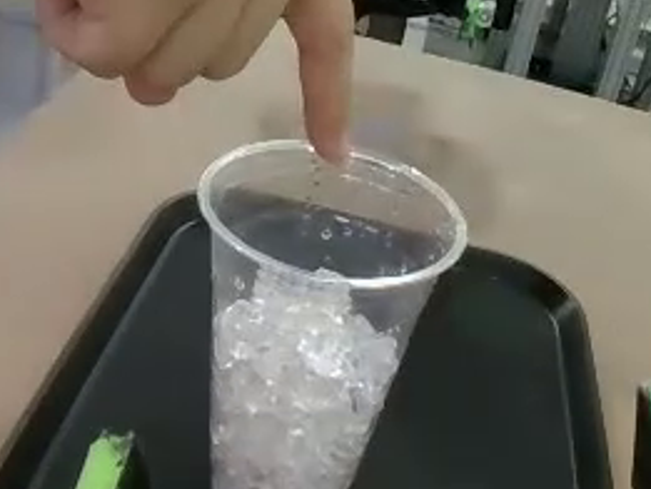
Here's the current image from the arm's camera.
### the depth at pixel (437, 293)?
Roughly 53.5 cm

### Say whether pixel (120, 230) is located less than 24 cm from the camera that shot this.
No

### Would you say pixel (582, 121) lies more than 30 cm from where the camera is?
Yes

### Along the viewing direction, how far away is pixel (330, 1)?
Roughly 25.6 cm

